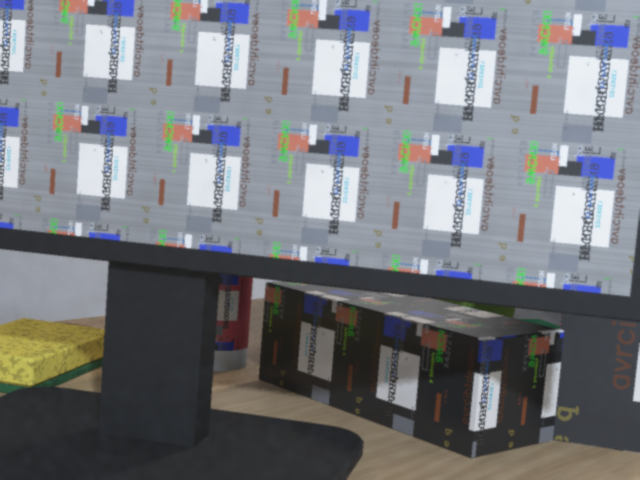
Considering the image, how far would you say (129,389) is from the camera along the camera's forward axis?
59.9cm

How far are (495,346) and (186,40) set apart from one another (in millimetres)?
250

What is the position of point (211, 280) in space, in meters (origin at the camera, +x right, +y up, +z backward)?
(-0.058, -0.022, -0.593)

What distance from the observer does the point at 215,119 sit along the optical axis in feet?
1.849

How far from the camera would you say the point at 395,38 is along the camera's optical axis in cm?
53.9

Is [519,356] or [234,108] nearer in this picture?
[234,108]

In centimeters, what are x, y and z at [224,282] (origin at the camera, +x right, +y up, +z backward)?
(-6.9, -3.1, -80.4)

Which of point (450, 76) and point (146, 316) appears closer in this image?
point (450, 76)

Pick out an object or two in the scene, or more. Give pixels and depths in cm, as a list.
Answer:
- sponge (46,353): 71.7 cm

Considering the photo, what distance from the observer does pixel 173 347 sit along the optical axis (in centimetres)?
59.1

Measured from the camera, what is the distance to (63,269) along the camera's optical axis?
3543 millimetres

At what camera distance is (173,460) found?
0.568m

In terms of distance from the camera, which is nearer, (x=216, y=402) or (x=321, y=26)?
(x=321, y=26)

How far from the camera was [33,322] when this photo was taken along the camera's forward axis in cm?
80.9

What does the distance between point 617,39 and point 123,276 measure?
279mm

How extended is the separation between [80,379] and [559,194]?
0.376 m

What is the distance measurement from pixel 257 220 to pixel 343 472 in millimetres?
138

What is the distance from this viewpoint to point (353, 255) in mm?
554
